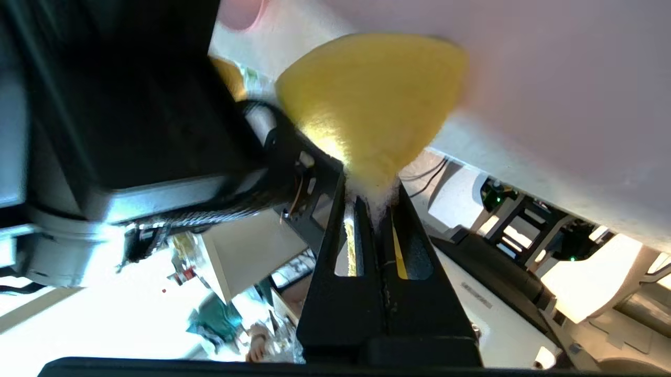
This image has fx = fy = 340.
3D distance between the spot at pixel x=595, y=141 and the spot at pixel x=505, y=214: 73 centimeters.
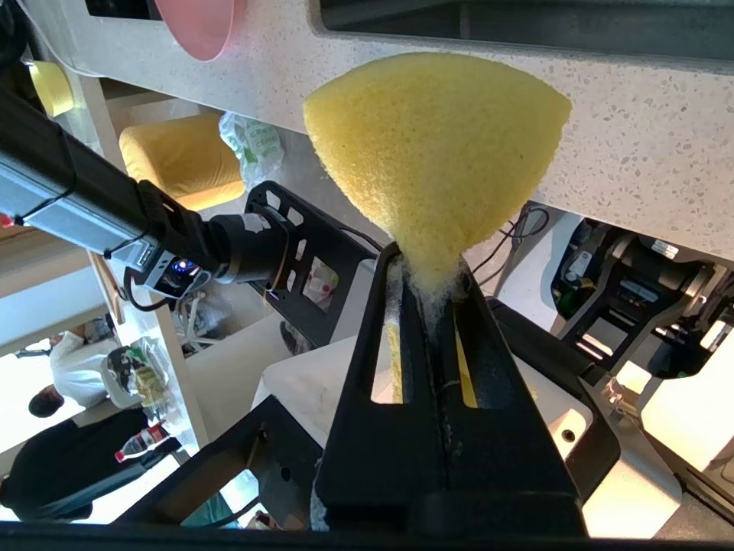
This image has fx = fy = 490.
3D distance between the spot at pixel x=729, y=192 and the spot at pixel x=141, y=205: 47 centimeters.
